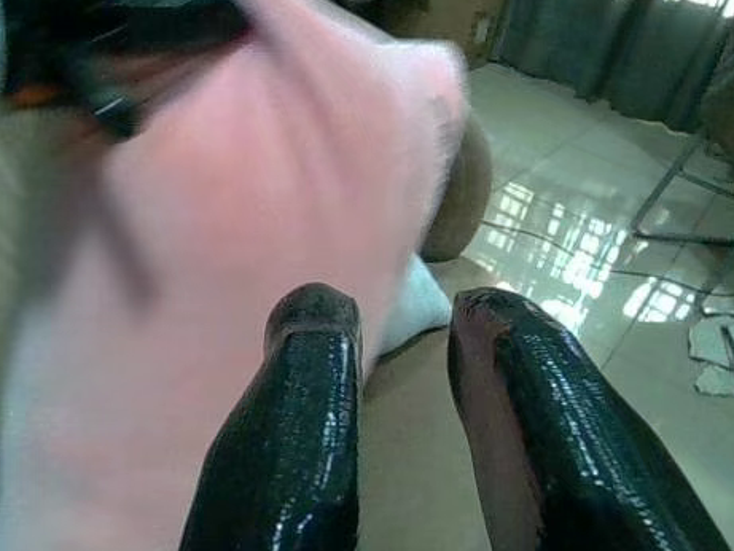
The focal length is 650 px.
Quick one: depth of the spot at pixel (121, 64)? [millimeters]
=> 258 mm
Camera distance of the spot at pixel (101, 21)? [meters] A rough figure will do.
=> 0.24 m
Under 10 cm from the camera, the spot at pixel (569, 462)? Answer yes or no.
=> Yes
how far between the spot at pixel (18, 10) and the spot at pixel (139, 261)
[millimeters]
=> 118 mm
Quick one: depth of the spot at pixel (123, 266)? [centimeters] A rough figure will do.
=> 30 cm
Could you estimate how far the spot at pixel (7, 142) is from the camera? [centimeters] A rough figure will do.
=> 63 cm
